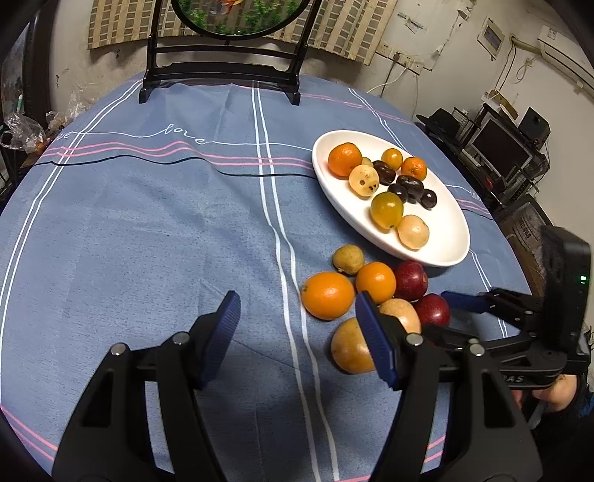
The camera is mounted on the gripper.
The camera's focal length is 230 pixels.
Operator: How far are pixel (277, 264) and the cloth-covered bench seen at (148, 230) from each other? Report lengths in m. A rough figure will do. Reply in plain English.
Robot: The distance is about 0.12 m.
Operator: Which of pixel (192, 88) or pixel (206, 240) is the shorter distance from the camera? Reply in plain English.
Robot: Pixel (206, 240).
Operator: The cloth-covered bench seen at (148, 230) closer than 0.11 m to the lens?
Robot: No.
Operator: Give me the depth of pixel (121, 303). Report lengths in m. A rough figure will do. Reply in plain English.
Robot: 0.13 m, roughly.
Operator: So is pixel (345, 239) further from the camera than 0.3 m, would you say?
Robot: No.
